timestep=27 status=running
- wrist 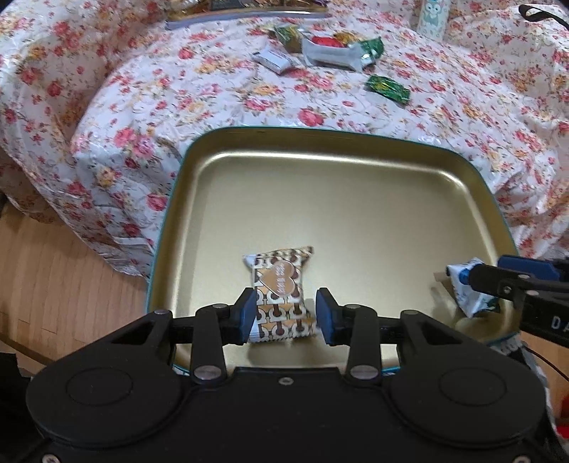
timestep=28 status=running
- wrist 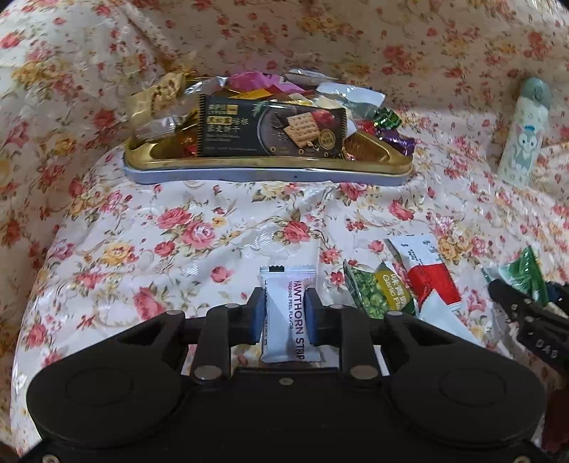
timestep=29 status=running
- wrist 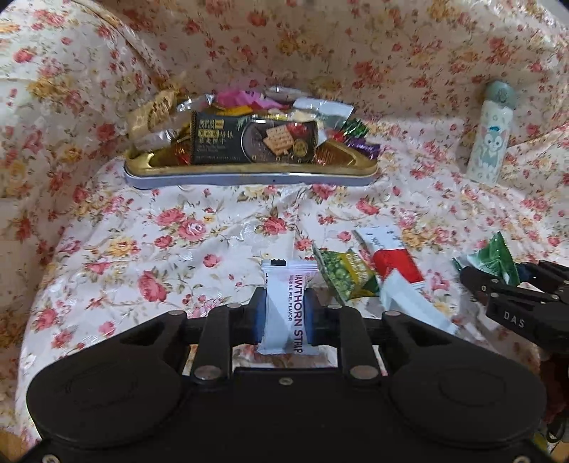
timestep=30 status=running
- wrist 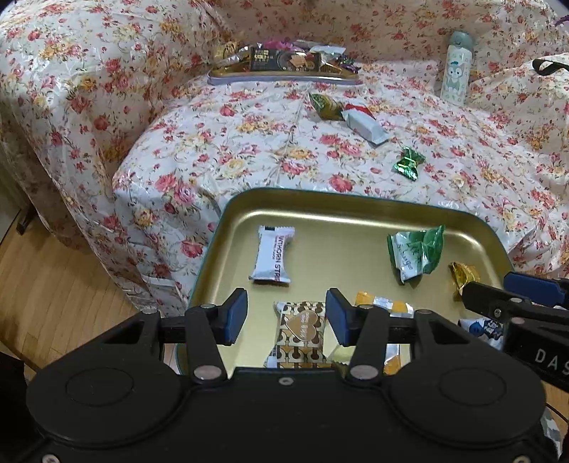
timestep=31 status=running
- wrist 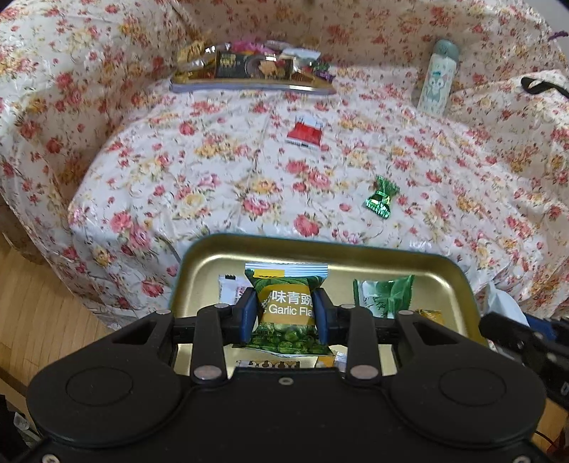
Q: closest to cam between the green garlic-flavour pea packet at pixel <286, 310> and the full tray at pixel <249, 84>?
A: The green garlic-flavour pea packet
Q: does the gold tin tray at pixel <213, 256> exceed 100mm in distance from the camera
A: Yes
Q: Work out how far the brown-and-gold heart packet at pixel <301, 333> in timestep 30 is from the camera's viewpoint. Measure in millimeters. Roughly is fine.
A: 183mm
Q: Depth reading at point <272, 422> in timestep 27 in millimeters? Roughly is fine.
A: 45mm
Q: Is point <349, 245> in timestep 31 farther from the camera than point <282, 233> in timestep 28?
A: Yes
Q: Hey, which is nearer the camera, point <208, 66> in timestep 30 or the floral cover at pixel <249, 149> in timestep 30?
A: The floral cover at pixel <249, 149> in timestep 30
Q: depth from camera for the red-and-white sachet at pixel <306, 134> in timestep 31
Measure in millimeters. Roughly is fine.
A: 351mm
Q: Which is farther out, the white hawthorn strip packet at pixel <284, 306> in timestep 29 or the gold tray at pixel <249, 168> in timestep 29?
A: The gold tray
